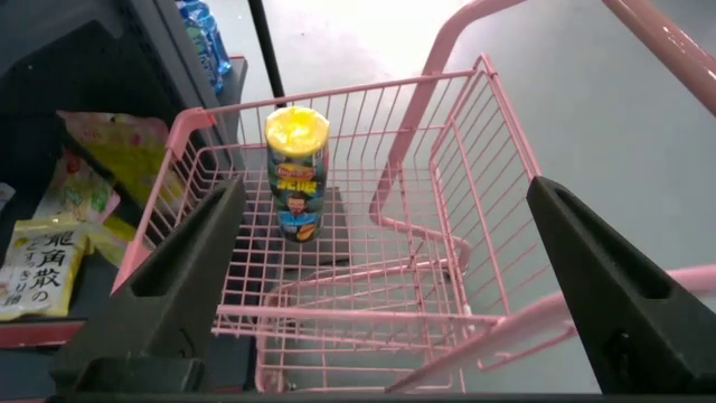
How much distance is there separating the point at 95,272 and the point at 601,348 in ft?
2.096

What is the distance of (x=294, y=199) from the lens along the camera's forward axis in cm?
40.9

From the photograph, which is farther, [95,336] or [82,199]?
[82,199]

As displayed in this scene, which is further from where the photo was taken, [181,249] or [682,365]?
[181,249]

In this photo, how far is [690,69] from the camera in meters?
0.265

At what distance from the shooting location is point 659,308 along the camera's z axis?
7.1 cm

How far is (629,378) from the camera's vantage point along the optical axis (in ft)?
0.243

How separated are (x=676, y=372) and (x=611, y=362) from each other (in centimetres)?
1.8

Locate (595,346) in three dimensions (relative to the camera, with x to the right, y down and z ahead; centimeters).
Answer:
(5.6, 3.4, 8.5)

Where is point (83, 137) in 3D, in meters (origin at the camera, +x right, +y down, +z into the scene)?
(-0.379, -0.087, 0.503)

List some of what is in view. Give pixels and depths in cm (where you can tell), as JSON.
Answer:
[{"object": "pink wire cart", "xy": [449, 168]}, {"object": "yellow lid", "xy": [298, 131], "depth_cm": 34.8}]

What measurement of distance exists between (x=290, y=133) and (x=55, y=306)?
418 millimetres

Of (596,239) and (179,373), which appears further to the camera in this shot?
(596,239)

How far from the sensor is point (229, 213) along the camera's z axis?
0.364ft

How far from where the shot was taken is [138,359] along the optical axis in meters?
0.062

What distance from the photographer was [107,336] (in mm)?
66

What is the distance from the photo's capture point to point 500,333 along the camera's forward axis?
268mm

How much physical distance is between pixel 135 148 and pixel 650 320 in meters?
0.571
